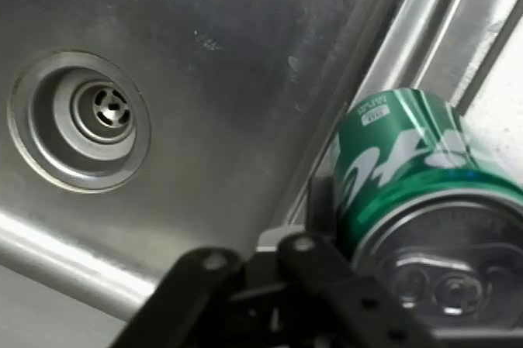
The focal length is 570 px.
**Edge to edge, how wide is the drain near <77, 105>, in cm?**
11.1 cm

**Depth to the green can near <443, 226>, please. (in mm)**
138 mm

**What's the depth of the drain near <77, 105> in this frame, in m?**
0.479 m

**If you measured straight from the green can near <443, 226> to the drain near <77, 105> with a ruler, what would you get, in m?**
0.420 m

